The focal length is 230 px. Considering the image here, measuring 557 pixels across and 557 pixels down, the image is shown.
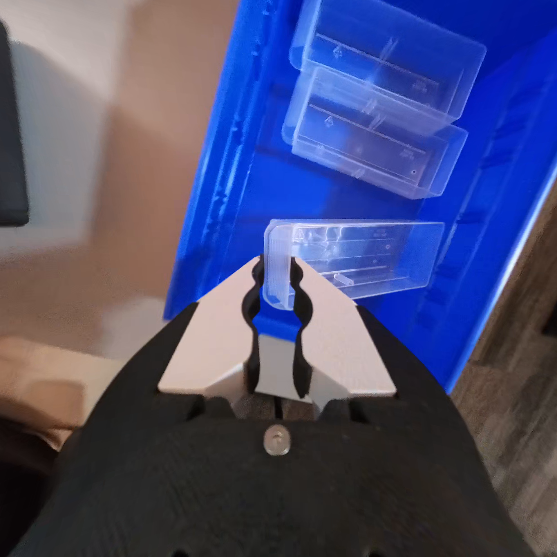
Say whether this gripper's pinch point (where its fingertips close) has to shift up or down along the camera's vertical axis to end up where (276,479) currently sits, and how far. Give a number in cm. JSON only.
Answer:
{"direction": "down", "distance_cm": 5.3}

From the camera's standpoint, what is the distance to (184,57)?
21.3 cm

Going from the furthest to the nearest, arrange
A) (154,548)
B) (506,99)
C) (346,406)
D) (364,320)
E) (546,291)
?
(546,291), (506,99), (364,320), (346,406), (154,548)

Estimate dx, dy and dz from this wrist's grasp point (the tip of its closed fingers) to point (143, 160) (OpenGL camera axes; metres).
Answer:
(-0.131, 0.100, -0.074)

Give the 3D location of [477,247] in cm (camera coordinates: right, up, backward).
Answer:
(15.3, 2.4, -18.0)

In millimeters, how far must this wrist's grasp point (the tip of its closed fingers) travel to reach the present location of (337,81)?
159

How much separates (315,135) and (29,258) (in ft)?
1.027

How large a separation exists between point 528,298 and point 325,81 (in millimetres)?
1436

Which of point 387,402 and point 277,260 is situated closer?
point 387,402

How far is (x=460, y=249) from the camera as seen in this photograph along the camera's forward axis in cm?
19.3

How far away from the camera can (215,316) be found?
87 millimetres

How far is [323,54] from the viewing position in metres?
0.216

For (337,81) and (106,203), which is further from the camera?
(106,203)

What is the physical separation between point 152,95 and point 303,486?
0.298 meters

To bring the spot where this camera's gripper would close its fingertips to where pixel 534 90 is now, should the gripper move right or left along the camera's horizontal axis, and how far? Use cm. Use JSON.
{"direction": "right", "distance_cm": 18.6}

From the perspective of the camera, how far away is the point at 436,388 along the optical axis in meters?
0.064

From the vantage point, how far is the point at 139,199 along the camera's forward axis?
23.3 centimetres

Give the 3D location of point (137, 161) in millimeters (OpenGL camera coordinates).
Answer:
(-137, 113, -227)

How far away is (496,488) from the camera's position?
1283 millimetres

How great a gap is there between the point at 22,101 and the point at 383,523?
1.193ft

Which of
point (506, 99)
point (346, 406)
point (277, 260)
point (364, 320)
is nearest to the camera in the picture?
point (346, 406)

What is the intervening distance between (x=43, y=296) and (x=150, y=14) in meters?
0.287

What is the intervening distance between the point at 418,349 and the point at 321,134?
220 millimetres

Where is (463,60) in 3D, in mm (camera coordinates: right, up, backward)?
(159, 187, -200)

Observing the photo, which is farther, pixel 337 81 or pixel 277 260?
pixel 337 81

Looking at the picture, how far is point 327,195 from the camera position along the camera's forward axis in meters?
0.239

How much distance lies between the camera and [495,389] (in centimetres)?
115.8
